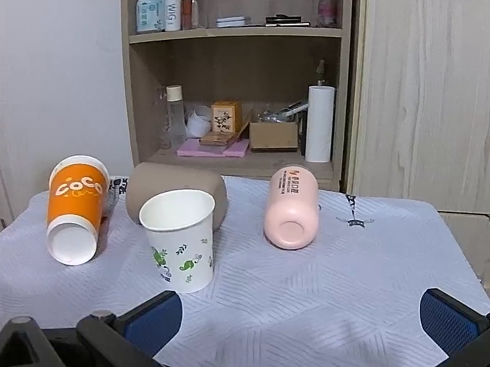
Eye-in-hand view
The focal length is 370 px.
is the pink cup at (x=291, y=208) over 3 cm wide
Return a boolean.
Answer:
true
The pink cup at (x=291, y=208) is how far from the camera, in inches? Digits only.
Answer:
15.1
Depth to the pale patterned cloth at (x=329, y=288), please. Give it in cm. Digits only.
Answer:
34.8
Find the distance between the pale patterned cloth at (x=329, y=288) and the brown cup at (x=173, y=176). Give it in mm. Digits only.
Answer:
207
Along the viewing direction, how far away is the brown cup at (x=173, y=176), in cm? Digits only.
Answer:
39.3
